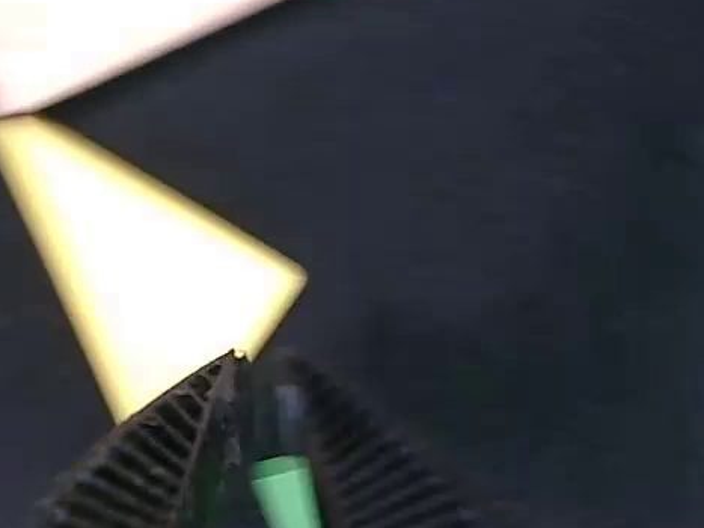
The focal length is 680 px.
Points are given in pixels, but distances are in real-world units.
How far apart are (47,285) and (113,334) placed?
0.066ft

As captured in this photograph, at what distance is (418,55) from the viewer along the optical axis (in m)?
0.16

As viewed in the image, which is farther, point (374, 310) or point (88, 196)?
point (374, 310)

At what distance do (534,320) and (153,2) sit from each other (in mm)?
124

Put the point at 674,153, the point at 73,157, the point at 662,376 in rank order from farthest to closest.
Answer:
the point at 662,376
the point at 674,153
the point at 73,157

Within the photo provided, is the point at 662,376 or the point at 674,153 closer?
the point at 674,153

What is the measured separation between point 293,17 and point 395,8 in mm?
22

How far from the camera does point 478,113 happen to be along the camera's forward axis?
0.539 ft

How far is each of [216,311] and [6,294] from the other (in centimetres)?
5.0

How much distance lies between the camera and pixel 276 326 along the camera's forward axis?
17.6 cm

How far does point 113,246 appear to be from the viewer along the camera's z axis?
0.16 m

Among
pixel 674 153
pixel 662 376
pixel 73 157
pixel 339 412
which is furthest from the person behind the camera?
pixel 662 376

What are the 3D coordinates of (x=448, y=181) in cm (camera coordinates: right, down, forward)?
(2.3, -2.0, 16.9)

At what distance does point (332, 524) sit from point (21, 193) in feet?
0.36

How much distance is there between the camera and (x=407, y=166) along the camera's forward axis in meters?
0.17

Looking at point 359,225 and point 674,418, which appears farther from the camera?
point 674,418

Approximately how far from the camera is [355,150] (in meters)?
0.16

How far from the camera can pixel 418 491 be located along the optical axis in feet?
0.30

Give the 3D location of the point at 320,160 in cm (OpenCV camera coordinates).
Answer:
(-0.7, -2.4, 16.1)

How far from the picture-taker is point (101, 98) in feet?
0.48

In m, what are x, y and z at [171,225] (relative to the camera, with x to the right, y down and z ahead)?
(-0.043, -0.009, 0.161)

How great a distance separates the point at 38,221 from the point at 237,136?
1.98 inches

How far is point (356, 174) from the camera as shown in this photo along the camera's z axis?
0.539 ft
